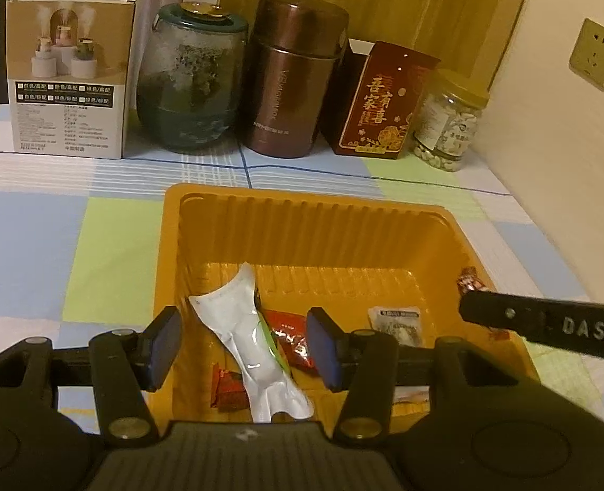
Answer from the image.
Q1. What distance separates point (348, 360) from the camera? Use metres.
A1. 0.106 m

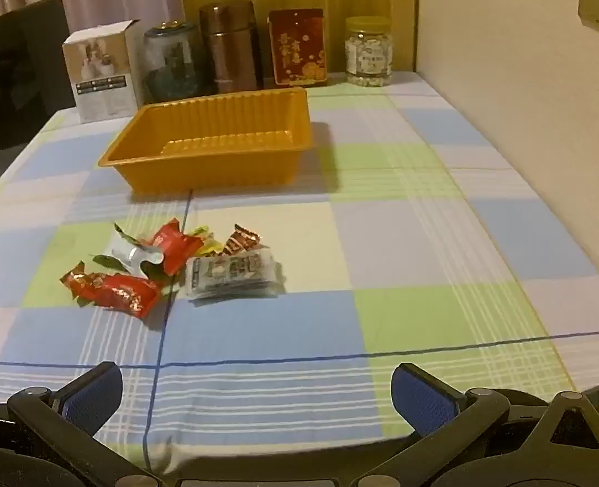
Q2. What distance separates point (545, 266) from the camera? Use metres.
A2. 0.397 m

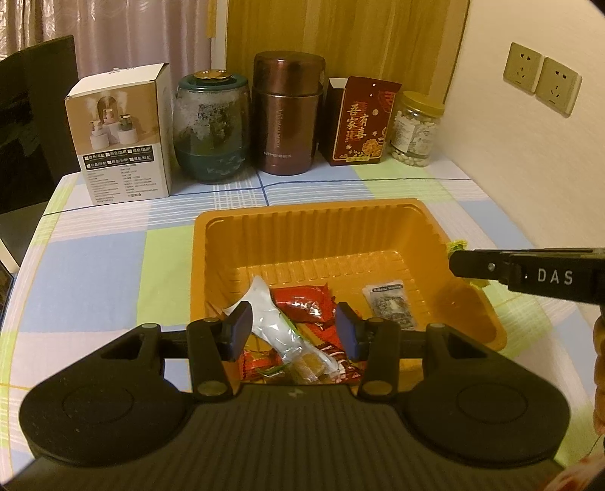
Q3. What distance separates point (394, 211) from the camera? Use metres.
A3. 0.328 m

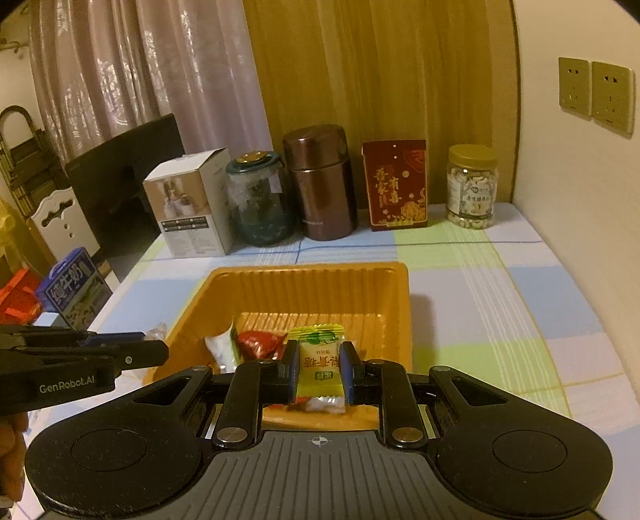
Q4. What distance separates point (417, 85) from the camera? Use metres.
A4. 0.443 m

